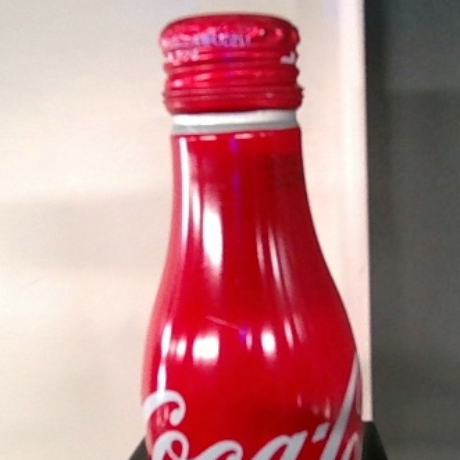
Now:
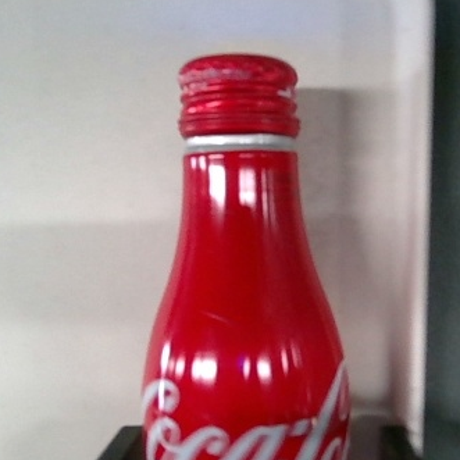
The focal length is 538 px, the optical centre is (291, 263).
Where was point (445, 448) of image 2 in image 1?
[396, 321]
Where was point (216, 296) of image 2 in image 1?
moved
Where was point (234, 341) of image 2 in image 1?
moved
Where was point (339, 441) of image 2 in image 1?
moved
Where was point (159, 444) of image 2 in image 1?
moved
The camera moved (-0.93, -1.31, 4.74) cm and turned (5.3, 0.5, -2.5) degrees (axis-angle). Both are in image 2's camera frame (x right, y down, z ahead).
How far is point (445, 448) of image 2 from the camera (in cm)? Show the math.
In image 1: (396, 321)
Lens distortion: small
Without the rotation = (396, 321) rotated by (-5.3, -0.5, 2.5) degrees = (389, 376)
Disparity in y = 376 − 448 = -72 px
Pixels from centre = 376 − 263 = 113 px
Depth = (focal length × move down − pixels from centre × move ahead) ÷ disparity = (538 × (-1.31) − 113 × 4.74) ÷ (-72) = (-704.78 − 535.62) ÷ (-72) = -1240.4 ÷ (-72) = 17.2 cm
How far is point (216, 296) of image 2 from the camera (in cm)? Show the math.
In image 1: it moved, so can't triangulate
Estimated depth ≈ 12.3 cm
